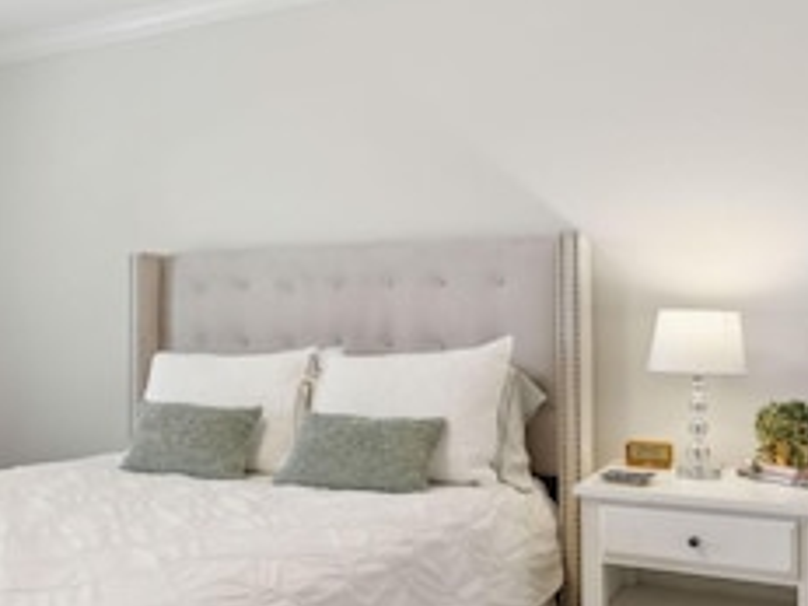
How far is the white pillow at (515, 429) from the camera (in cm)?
301.4
